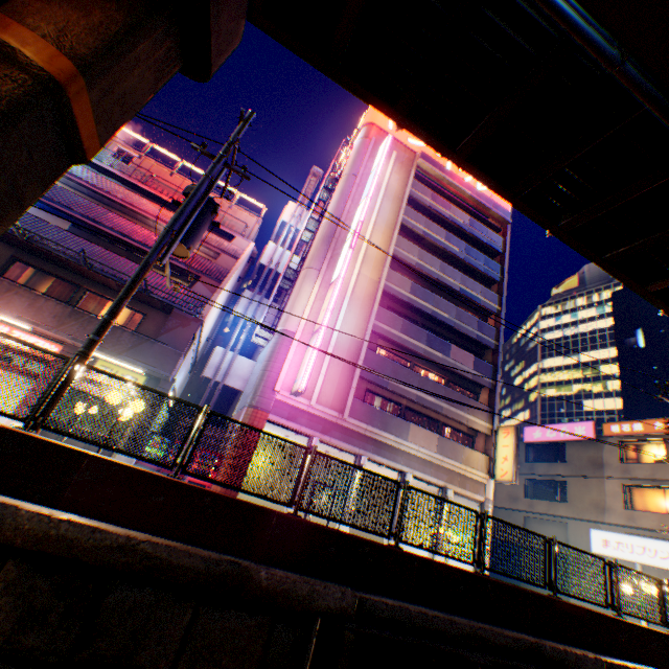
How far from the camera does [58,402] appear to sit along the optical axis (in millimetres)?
5500

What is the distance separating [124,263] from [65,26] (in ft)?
44.5

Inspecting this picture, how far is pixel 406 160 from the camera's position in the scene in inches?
1086

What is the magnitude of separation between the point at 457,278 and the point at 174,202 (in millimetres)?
21439

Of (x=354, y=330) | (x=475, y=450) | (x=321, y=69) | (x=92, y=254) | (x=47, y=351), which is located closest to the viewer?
(x=47, y=351)

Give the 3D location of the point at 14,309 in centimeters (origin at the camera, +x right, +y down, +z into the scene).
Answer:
(-1245, -95, 1300)

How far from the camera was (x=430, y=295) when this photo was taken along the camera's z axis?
77.0 ft

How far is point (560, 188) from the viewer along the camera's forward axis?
8.33 meters

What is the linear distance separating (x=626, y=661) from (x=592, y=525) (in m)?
20.4

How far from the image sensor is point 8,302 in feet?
42.7

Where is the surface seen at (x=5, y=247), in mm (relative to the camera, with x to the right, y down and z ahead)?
(-14427, -3830, 14680)

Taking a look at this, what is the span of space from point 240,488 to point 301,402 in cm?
1113

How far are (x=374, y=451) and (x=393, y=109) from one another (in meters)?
15.7

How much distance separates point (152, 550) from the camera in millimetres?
4590

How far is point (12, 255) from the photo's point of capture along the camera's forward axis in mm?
14680

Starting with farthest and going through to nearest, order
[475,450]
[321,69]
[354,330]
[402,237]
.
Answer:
[402,237] → [475,450] → [354,330] → [321,69]

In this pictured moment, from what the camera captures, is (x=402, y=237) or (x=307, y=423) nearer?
(x=307, y=423)

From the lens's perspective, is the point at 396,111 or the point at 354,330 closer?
the point at 396,111

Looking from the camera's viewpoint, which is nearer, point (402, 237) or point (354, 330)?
point (354, 330)

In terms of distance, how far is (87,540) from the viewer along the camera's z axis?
171 inches

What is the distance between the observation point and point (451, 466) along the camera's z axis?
1975 cm

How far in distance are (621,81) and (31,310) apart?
18.6m

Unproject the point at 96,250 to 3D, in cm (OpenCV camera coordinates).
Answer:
(-1115, -395, 1569)
